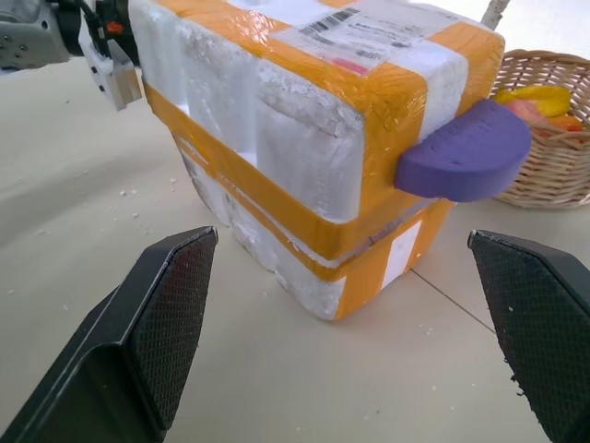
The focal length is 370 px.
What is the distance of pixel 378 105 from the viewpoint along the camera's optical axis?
158 mm

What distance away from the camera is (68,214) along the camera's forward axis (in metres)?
0.427

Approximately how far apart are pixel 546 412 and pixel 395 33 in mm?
193

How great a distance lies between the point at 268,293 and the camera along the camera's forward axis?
0.349 meters

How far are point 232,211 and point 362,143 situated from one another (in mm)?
202

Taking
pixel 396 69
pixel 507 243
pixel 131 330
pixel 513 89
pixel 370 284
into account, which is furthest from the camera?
pixel 513 89

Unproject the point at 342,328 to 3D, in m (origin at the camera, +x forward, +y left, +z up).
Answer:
(0.324, -0.046, -0.095)

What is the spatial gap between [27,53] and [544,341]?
0.415m

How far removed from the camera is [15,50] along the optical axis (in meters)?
0.316

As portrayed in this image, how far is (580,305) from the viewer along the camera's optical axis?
0.206ft

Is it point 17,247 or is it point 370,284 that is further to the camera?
point 17,247

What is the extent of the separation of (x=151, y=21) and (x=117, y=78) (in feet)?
0.273

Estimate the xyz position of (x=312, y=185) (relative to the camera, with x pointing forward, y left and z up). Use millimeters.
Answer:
(195, -12, 19)

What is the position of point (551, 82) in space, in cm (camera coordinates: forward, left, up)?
(49.3, -36.0, 19.1)

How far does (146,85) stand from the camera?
0.306m

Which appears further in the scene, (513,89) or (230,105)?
(513,89)

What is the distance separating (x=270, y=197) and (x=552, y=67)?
48.0cm

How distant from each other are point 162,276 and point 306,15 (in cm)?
20.9

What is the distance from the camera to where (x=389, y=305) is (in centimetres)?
33.9

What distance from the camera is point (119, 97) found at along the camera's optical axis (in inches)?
12.49

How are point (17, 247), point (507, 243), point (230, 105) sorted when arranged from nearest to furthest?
1. point (507, 243)
2. point (230, 105)
3. point (17, 247)

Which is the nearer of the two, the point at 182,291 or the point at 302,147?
the point at 182,291

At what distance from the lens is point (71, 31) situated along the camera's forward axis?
31.0 centimetres
